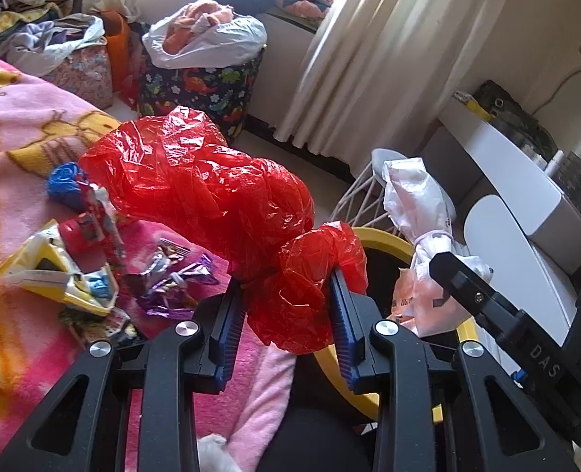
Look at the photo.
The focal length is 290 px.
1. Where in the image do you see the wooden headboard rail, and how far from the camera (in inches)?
Wooden headboard rail not visible.
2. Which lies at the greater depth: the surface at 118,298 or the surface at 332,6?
The surface at 332,6.
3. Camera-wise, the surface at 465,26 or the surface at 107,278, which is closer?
The surface at 107,278.
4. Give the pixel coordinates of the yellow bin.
383,236
